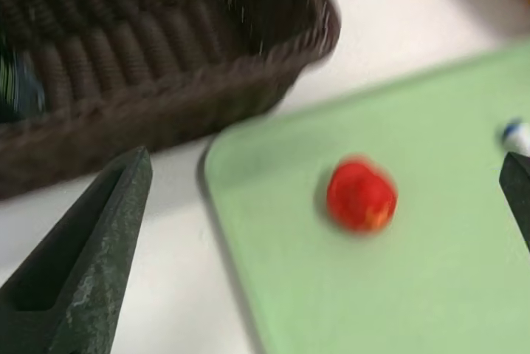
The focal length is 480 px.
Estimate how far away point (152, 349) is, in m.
0.283
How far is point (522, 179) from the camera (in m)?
0.113
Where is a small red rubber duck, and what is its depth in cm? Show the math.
Location: (362, 191)
Edges: (332, 175), (389, 220)
Size in pixels = √((389 − 332)² + (220 − 175)²) = 73 px
Actual size ≈ 4.8 cm
Depth = focal length × actual size ÷ size in pixels = 480 × 4.8 ÷ 73 = 31.6 cm
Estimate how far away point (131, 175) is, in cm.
10.8
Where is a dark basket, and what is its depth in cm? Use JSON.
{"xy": [162, 7], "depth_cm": 40.5}
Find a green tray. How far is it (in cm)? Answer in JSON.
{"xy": [411, 337], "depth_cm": 28.6}
